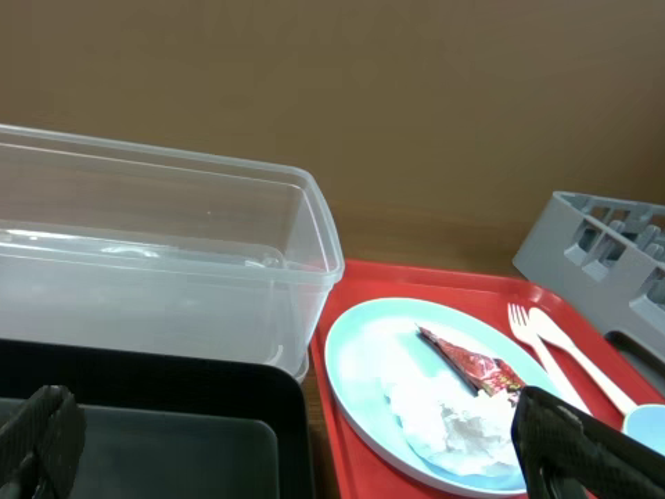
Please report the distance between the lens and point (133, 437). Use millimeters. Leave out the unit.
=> 258
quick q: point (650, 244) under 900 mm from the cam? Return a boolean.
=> true
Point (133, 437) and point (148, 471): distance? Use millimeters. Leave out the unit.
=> 26
